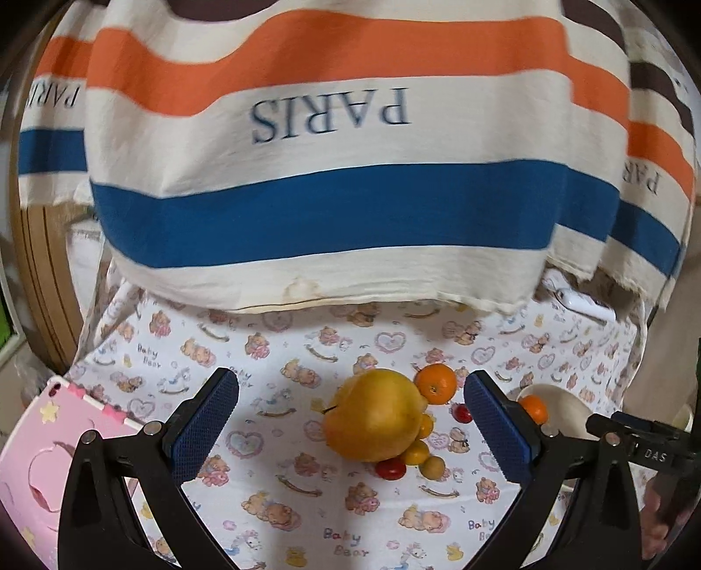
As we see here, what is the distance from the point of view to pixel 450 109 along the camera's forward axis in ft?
0.517

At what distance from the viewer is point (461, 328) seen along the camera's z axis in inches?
11.71

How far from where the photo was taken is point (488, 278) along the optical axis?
0.176 metres

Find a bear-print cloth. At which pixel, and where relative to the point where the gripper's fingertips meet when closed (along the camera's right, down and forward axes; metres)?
(272, 351), offset (-0.091, 0.034, 0.174)

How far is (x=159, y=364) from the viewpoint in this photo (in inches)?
10.75

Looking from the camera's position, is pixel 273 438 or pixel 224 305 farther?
pixel 273 438

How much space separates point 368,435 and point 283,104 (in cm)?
25.6

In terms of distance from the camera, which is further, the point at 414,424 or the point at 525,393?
the point at 525,393

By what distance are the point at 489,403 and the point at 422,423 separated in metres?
0.192

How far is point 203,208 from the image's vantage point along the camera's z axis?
186mm

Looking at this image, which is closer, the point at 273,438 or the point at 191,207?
the point at 191,207

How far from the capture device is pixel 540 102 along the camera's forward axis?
11.8 cm

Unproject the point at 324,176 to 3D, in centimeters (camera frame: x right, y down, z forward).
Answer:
(-1.8, -8.7, 18.8)

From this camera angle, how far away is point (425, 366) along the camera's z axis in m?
0.309

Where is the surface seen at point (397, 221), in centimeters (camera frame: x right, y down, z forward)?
(3.6, -5.4, 19.6)

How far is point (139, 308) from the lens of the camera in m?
0.273

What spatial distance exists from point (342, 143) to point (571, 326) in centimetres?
39.2

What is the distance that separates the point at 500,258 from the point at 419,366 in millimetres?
195
